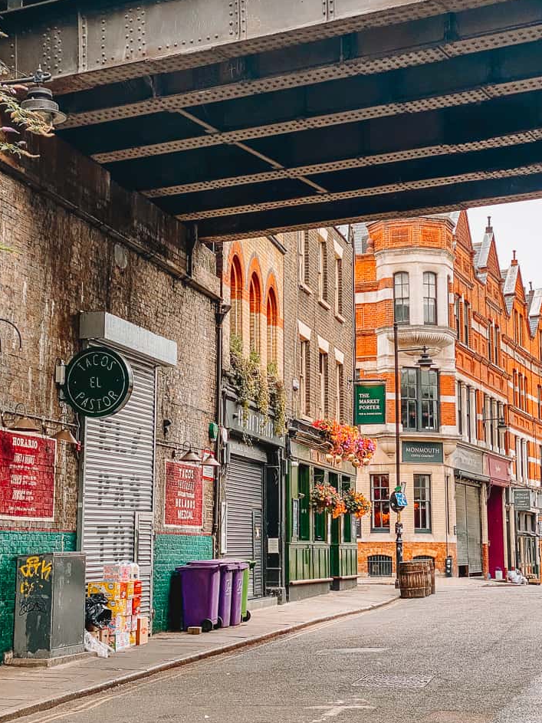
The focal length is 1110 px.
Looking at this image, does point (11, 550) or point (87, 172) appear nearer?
point (11, 550)

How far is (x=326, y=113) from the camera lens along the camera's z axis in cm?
1521

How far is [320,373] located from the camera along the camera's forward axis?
31879 millimetres

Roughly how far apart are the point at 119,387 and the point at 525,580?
3757cm

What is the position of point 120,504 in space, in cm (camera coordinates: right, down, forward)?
(-240, 227, 1768)

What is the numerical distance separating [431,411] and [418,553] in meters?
6.15

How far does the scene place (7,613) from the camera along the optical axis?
13994mm

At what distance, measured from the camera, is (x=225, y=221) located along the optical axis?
21.4m

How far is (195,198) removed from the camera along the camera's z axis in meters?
20.0

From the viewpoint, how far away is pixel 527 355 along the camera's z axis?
65.5 m

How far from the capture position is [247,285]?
25.2 m

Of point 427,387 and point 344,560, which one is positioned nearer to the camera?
point 344,560

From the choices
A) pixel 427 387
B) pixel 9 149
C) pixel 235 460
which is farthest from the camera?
pixel 427 387

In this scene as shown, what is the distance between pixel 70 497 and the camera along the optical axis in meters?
15.9

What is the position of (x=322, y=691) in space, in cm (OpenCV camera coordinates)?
(53, 342, 1152)

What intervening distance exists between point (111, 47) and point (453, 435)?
35.8 m

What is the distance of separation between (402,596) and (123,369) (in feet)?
60.2

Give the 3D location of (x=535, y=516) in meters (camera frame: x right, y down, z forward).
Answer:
(15.18, 8.89, 64.12)

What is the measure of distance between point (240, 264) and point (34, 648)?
12.5 meters

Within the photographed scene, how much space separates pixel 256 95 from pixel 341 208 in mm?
4866

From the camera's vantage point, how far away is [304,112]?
1539 cm

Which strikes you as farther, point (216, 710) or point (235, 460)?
point (235, 460)

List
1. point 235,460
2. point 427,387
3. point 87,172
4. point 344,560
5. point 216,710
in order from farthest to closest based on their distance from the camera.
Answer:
point 427,387 → point 344,560 → point 235,460 → point 87,172 → point 216,710
